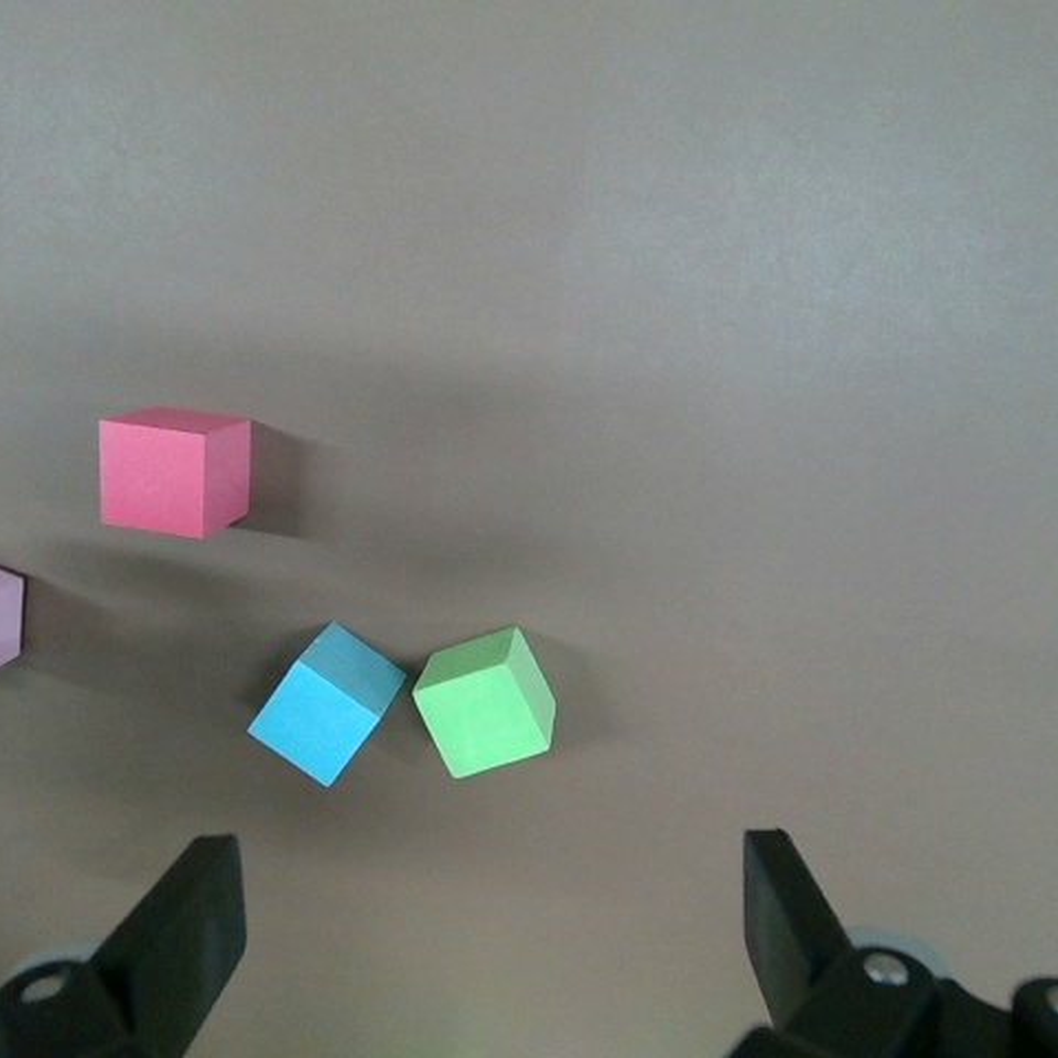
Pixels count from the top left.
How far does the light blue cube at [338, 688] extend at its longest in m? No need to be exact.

The estimate for the length of the light blue cube at [338, 688] is 0.08 m.

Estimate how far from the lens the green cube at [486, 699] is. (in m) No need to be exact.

Relative to the camera, the green cube at [486, 699] sits at a depth of 0.48 m.

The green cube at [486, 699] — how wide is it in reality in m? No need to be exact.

The real width of the green cube at [486, 699] is roughly 0.08 m.

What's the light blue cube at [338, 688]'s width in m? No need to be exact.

The width across the light blue cube at [338, 688] works out to 0.06 m.

